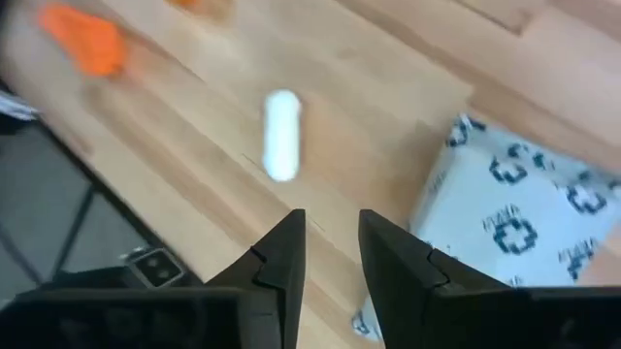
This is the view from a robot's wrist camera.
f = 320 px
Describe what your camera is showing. A black two-fingered gripper is over a light wooden surface with a small whitish rounded object, a pale box-like object printed with dark ring marks, and a blurry orange item at the upper left.
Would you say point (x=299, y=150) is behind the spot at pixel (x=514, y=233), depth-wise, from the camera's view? Yes
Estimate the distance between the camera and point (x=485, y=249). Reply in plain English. From where the picture was taken, point (x=485, y=249) is about 0.212 meters away.
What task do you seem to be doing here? Picking up objects from a wooden table
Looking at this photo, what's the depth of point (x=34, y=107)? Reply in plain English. From the viewpoint of this photo, point (x=34, y=107) is 0.438 meters away.
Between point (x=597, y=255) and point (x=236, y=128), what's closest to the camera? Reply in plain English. Weighing point (x=597, y=255) against point (x=236, y=128) for camera distance, the nearer is point (x=597, y=255).
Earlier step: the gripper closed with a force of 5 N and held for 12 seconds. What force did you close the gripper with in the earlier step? The gripper closed with a force of 5 N.
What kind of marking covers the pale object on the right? Repeated dark ring-like logos with lettering
